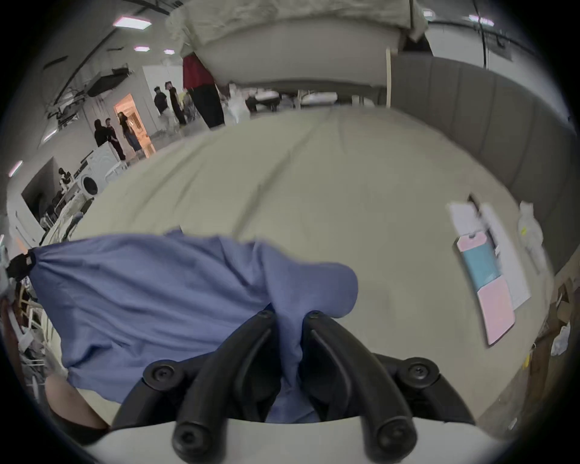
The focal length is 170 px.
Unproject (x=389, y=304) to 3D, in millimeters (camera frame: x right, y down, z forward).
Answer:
(105, 76, 152)

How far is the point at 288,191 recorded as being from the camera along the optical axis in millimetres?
285

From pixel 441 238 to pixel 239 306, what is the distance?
0.28 meters

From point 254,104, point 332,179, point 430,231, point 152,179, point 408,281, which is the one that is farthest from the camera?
point 254,104

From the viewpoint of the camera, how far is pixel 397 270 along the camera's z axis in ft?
0.57

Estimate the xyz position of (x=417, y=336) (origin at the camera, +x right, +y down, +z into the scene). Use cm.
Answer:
(13.1, 10.7, 12.2)

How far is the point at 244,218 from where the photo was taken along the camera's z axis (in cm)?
25.5

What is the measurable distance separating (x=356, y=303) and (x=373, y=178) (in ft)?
0.76

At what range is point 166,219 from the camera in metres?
0.28

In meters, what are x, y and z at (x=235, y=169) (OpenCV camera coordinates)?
(-0.126, -0.146, 0.368)

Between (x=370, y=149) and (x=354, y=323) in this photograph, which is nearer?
(x=354, y=323)

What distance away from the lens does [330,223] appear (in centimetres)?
22.9

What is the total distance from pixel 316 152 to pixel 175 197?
0.34 meters

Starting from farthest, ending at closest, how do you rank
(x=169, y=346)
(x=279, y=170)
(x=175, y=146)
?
(x=175, y=146)
(x=279, y=170)
(x=169, y=346)

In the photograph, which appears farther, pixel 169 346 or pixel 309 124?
pixel 309 124

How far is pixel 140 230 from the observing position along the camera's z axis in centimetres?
27.8

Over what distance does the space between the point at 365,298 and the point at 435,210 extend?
0.677ft

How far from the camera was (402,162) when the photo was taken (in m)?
0.32

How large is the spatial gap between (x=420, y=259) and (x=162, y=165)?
81.1 cm

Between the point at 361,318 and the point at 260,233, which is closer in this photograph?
the point at 361,318

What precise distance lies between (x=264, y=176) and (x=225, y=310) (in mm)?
259

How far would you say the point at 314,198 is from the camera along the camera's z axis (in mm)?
266

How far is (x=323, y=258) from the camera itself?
0.647 feet
